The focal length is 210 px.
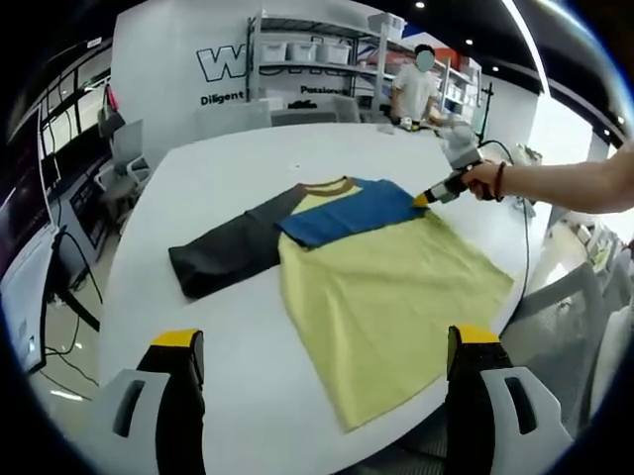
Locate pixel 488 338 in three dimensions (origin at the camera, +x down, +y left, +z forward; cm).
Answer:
(4.9, -8.0, 6.8)

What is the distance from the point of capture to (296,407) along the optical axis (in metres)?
0.152

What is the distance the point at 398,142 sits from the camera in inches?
35.51

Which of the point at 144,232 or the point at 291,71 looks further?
the point at 291,71

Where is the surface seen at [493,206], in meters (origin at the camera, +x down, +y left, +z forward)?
(-0.098, -0.540, 0.493)

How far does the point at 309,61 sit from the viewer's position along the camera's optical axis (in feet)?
5.180

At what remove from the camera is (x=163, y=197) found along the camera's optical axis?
428mm

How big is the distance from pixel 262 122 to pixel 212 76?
1603 mm

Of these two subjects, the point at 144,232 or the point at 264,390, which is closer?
the point at 264,390

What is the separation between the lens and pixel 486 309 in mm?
234

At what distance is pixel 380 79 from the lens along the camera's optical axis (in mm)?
1983

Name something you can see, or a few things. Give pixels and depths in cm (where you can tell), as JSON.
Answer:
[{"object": "white bench", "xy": [243, 366], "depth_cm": 17.9}, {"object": "person", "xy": [411, 89]}]

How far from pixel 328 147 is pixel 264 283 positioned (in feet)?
1.946

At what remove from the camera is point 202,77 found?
158.6 centimetres

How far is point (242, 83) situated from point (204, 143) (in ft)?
6.019

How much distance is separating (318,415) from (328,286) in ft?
0.526

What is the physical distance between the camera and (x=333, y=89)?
2.457 meters

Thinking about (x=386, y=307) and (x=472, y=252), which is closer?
(x=386, y=307)
